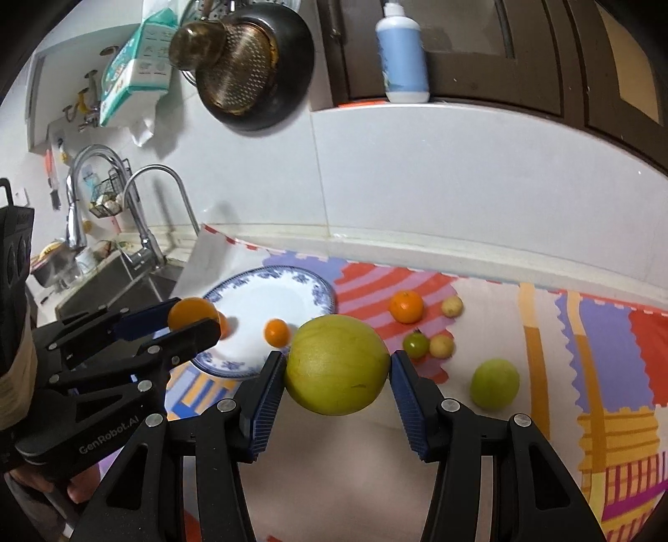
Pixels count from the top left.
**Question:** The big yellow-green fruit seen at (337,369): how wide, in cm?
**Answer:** Approximately 4.4 cm.

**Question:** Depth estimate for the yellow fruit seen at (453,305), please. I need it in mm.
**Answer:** Roughly 291 mm.

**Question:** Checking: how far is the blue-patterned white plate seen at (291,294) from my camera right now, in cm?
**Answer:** Close to 37.4 cm.

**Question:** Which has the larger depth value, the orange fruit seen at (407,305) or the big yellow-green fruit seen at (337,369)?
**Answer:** That's the orange fruit.

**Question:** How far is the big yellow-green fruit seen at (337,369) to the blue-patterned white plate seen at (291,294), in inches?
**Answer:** 11.2 in or so.

